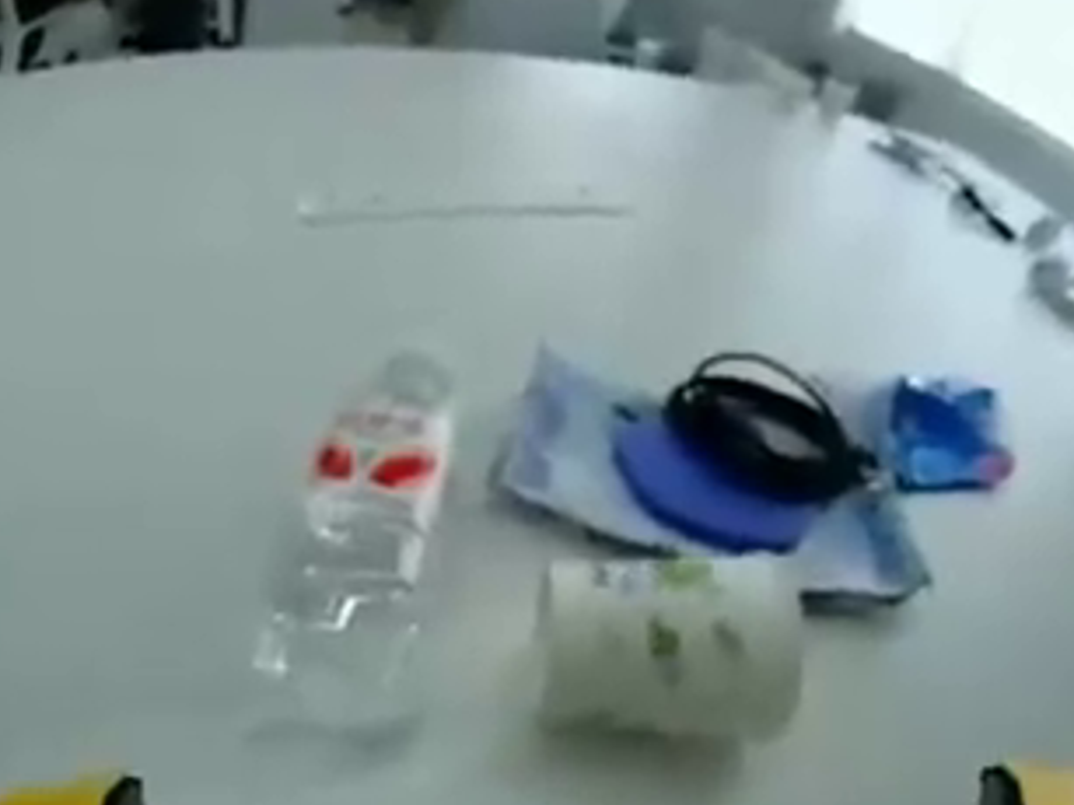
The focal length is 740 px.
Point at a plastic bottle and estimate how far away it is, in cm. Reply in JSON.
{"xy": [341, 628], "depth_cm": 22.1}
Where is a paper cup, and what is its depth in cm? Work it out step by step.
Position in the image: (683, 645)
Endpoints: (669, 561), (669, 733)
Apparent span = 733 - 561 = 172 px
Real span: about 5.8 cm
Distance = focal length * real span / apparent span = 740 * 5.8 / 172 = 25.0 cm
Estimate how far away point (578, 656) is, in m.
0.230
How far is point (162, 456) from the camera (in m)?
0.313
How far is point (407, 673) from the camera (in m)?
0.262
